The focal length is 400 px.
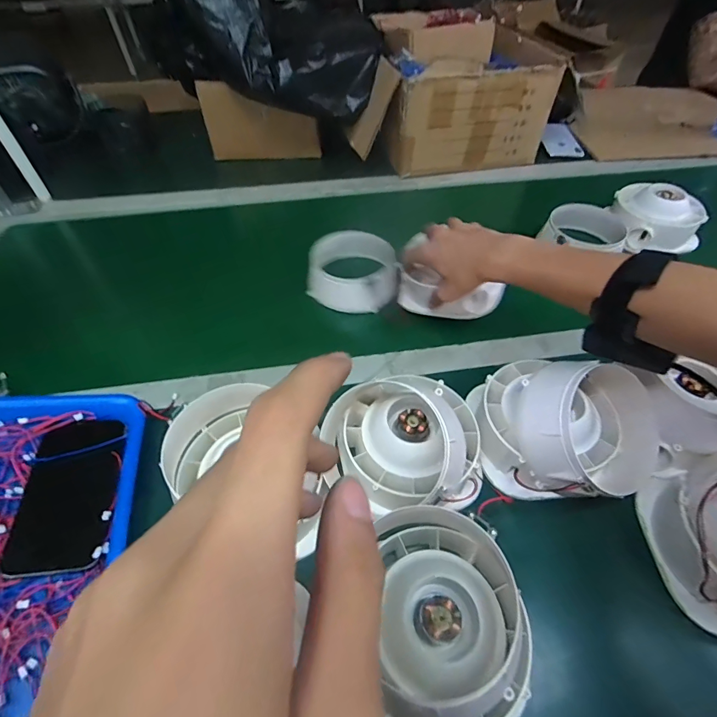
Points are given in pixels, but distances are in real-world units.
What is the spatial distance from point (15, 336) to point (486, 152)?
97.5 centimetres

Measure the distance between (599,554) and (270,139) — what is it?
0.84 metres

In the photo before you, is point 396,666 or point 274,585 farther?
point 396,666

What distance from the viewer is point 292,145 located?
79.7 centimetres

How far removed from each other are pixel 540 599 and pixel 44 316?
951 mm

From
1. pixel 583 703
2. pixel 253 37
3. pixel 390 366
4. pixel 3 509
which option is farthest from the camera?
pixel 253 37

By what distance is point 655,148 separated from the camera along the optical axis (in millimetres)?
964

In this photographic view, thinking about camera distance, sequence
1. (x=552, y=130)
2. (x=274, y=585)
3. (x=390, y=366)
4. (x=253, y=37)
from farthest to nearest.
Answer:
1. (x=552, y=130)
2. (x=253, y=37)
3. (x=390, y=366)
4. (x=274, y=585)

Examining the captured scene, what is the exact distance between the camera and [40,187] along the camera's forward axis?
0.71 m

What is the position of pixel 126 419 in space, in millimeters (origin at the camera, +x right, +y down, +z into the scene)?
(-243, 65, 420)

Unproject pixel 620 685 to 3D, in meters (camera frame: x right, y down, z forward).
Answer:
(0.214, 0.266, 0.326)

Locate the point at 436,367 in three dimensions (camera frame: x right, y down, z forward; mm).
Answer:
(97, 11, 494)

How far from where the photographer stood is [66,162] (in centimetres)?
82.3

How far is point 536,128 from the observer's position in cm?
76.2

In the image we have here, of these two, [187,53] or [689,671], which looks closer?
[689,671]

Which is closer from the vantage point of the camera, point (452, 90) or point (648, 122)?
point (452, 90)

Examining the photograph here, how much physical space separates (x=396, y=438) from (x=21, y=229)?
0.81 meters

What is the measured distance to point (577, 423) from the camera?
0.39 m

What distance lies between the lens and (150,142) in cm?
87.3

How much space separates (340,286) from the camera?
54.7 centimetres

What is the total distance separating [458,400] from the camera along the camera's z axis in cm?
40.9

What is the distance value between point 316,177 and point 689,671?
0.90m

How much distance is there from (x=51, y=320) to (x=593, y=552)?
3.203ft
